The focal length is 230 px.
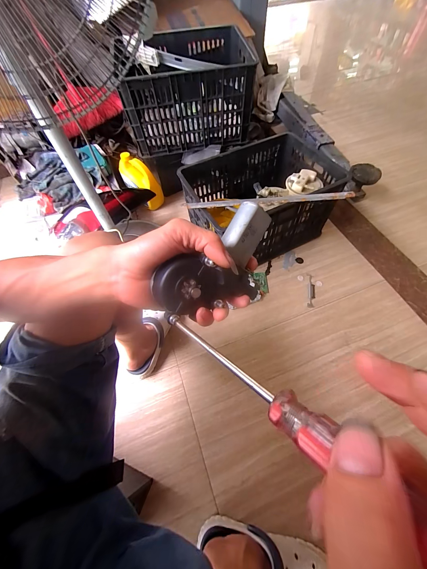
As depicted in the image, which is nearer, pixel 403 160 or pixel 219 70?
pixel 219 70

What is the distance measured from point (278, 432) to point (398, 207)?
1.04 metres

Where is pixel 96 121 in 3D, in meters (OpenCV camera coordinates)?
(-0.550, -0.770, 1.036)

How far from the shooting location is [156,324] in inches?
27.99

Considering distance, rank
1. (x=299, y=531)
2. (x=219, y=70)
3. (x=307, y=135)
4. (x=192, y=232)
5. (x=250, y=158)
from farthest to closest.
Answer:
(x=307, y=135) → (x=250, y=158) → (x=219, y=70) → (x=299, y=531) → (x=192, y=232)

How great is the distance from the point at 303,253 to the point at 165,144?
0.71 m

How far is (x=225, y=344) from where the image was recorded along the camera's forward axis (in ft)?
2.46

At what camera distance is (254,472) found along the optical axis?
0.61 metres

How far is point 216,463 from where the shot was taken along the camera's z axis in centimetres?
61.7

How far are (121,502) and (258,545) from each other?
0.988 ft

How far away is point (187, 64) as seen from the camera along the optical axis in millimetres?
758

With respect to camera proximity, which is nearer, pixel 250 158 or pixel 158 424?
pixel 158 424

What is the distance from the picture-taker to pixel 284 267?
2.873 ft

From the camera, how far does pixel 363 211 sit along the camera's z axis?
38.95 inches

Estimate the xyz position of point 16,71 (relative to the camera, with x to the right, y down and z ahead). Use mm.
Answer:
(-338, -366, 374)

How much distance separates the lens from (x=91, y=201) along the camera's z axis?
0.66 m

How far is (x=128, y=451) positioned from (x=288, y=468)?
419 millimetres

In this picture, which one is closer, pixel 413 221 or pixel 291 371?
pixel 291 371

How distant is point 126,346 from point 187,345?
0.715 ft

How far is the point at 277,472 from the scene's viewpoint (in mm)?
602

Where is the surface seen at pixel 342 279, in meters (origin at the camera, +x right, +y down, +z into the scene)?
(0.464, -0.021, 0.810)

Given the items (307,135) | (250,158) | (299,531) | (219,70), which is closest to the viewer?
(299,531)

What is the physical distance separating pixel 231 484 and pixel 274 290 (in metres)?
0.55
